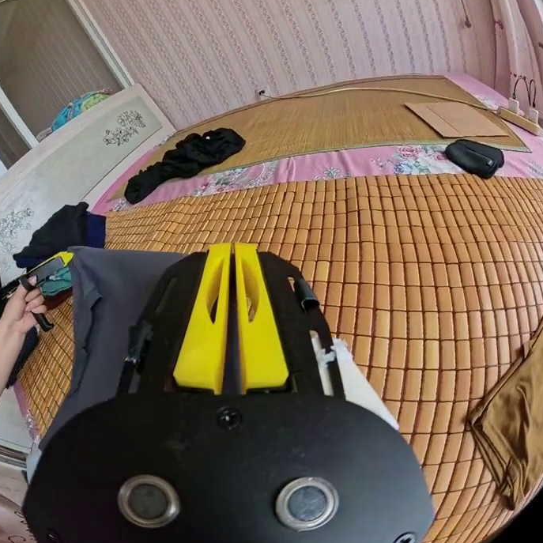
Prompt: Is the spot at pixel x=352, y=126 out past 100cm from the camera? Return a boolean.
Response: False

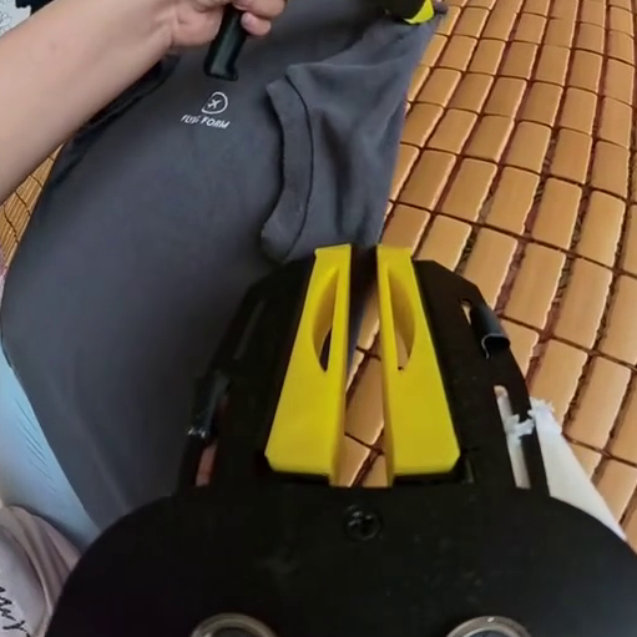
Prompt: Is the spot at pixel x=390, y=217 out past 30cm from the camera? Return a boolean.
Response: False

